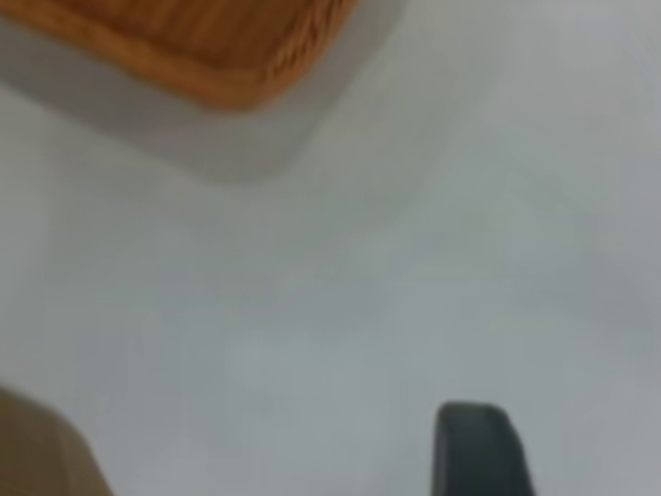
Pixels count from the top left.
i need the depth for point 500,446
11.5 centimeters
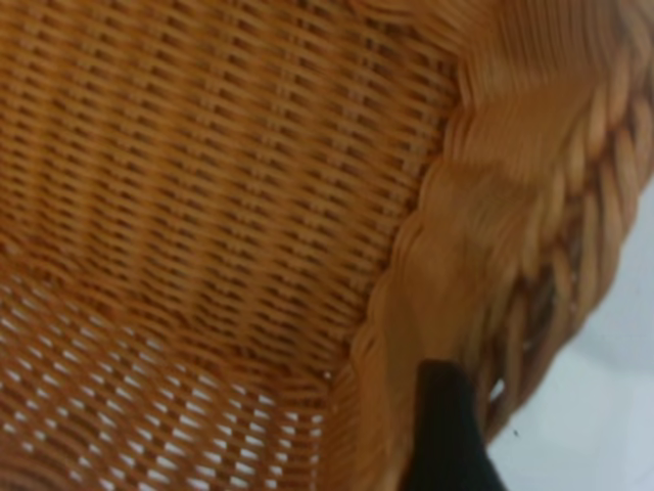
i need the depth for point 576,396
22.0 centimeters
